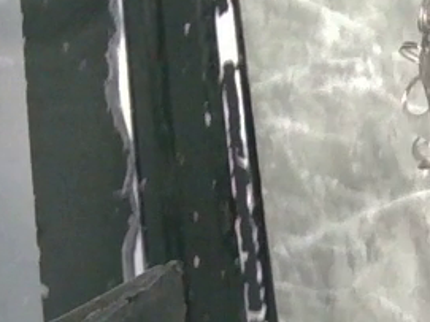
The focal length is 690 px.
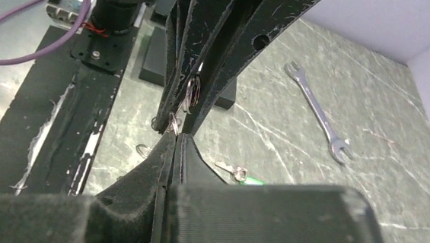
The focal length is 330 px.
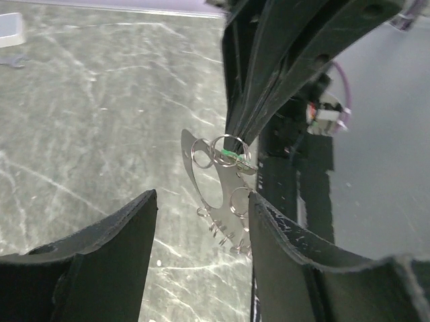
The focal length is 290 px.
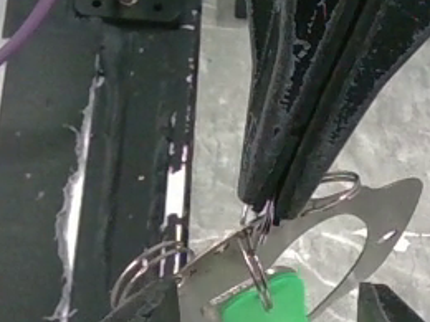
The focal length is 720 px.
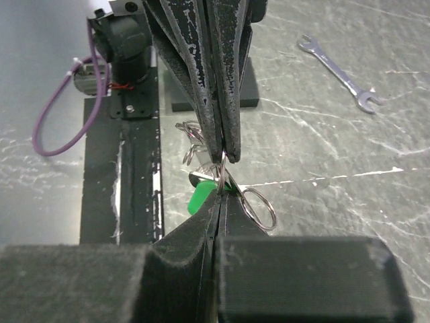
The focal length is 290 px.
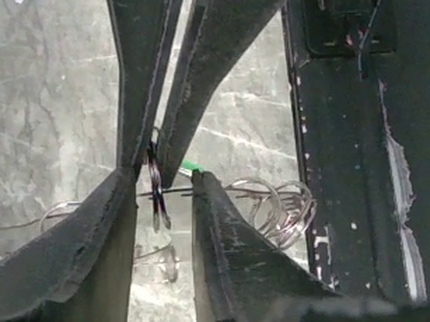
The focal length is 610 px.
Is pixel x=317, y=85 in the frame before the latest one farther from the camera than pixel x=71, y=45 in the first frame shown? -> yes
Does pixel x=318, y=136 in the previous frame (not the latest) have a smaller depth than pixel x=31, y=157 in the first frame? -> no
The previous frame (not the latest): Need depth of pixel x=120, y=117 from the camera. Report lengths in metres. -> 0.516 m
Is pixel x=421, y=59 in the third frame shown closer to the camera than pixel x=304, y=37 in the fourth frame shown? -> no
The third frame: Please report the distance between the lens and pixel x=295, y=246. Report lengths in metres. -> 0.080 m
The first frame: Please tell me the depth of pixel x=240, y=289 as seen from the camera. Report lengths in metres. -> 0.366 m
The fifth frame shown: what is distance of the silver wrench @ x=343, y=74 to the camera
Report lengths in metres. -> 0.589 m
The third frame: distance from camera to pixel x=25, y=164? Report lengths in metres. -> 0.474 m
